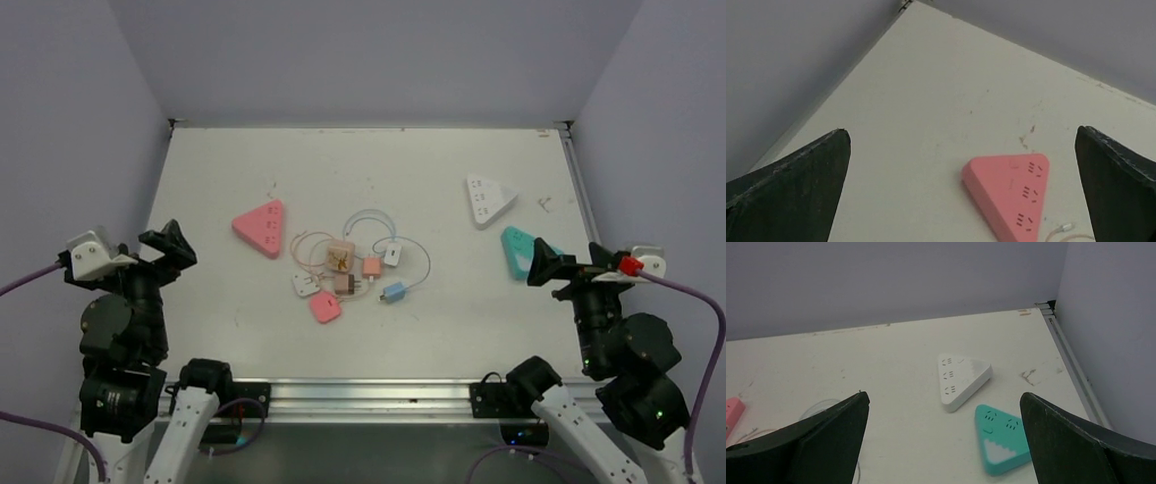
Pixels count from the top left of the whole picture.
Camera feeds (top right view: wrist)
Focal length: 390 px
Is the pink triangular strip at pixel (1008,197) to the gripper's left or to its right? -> My answer: right.
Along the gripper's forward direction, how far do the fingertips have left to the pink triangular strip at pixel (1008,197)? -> Approx. 12.6 centimetres.
